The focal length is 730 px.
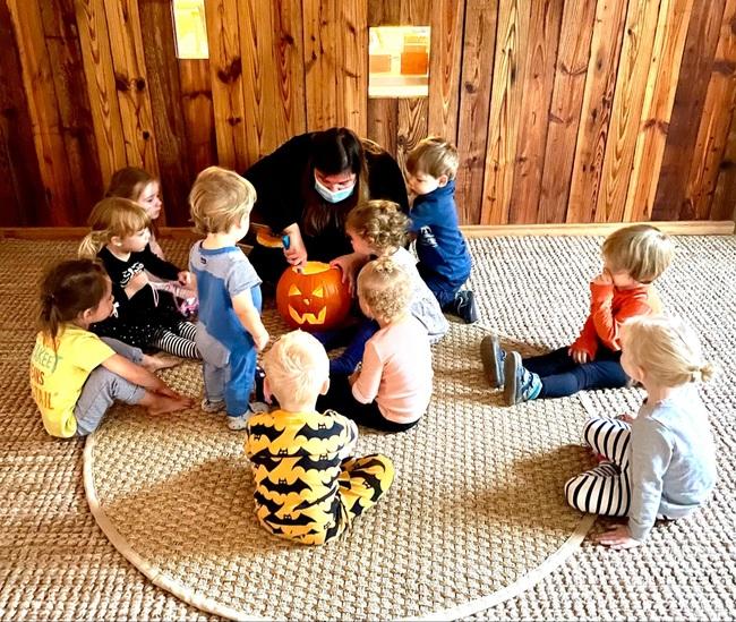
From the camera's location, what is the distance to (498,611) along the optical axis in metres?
1.46

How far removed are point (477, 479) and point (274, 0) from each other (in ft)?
5.70

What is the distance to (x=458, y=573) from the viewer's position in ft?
5.04

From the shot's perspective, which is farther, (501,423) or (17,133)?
(17,133)

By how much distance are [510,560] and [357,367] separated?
69 centimetres

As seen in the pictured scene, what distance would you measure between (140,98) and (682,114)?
2019mm

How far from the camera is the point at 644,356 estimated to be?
4.89 feet

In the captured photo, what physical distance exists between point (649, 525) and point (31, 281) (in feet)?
7.13

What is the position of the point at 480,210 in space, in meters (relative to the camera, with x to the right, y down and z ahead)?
(0.45, -0.40, 2.93)

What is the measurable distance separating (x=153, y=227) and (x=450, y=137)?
1150 millimetres

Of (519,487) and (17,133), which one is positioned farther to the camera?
(17,133)

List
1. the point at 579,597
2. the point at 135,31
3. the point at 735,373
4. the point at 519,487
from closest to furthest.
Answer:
the point at 579,597 → the point at 519,487 → the point at 735,373 → the point at 135,31

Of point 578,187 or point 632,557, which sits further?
point 578,187

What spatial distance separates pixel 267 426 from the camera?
4.89 ft

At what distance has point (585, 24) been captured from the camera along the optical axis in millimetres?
2605

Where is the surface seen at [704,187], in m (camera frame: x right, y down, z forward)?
(1.34, -0.49, 2.92)

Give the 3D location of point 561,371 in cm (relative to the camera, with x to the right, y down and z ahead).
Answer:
(56, 17, 212)

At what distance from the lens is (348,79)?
264 centimetres

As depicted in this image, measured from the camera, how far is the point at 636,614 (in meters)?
1.46

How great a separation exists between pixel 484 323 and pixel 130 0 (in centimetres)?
162

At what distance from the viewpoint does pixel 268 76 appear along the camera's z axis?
2619 mm

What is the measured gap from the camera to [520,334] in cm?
233

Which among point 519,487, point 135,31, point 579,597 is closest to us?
point 579,597
